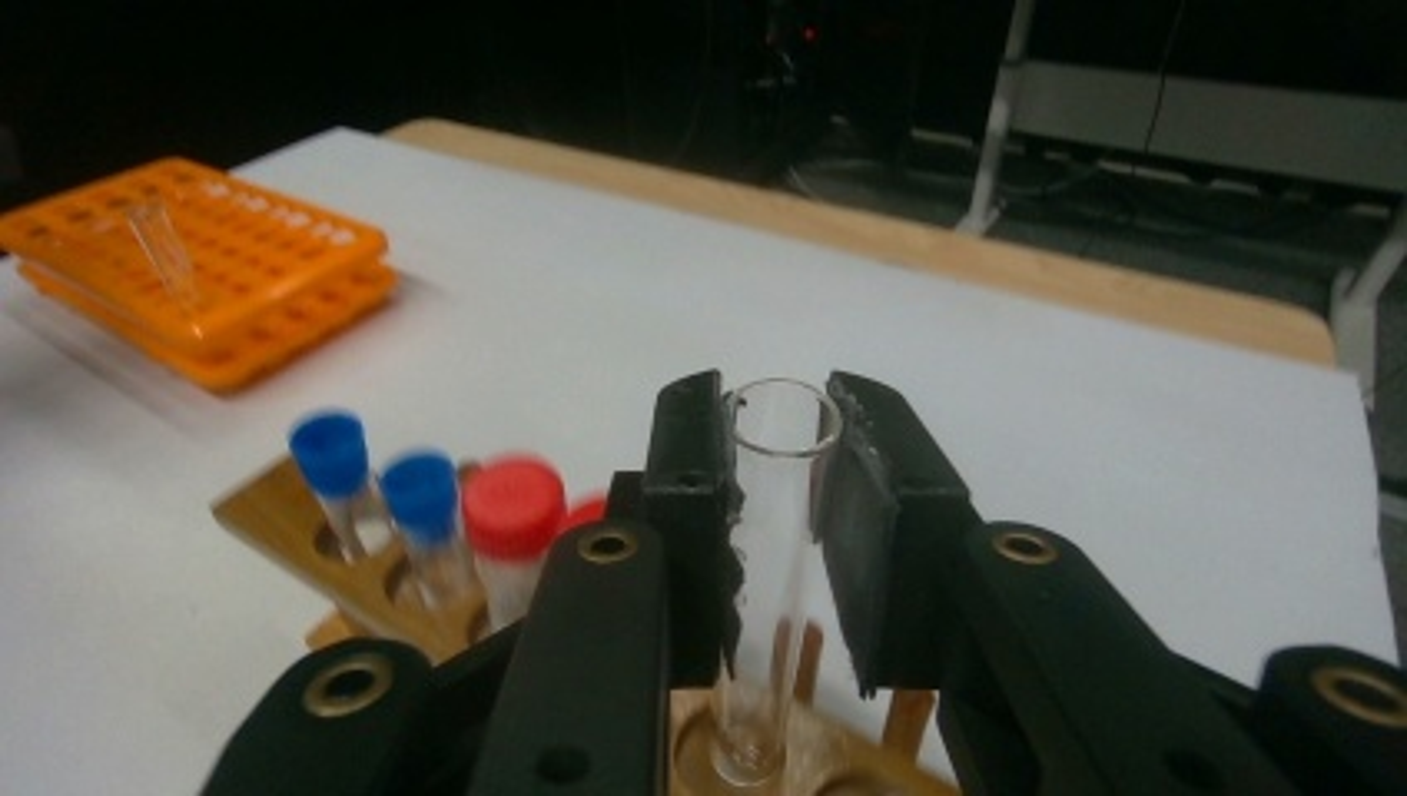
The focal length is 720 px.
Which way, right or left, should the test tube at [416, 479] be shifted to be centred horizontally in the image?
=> right
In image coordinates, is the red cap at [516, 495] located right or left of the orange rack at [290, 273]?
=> right
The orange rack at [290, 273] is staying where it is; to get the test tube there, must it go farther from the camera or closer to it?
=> farther
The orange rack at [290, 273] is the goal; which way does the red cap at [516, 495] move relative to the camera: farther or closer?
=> farther
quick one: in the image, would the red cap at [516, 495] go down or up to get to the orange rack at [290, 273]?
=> up
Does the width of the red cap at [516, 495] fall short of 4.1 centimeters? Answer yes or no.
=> yes
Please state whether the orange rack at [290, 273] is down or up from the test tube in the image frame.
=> up
